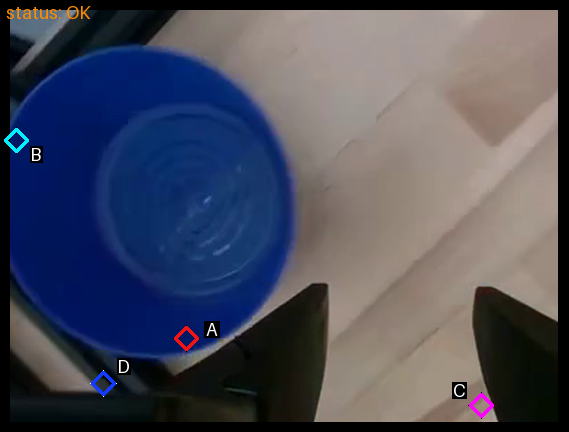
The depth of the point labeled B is 18 centimetres.
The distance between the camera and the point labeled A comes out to 18 centimetres.
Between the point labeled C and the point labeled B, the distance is 22 centimetres.
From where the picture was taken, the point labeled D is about 22 centimetres away.
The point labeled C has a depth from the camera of 20 centimetres.
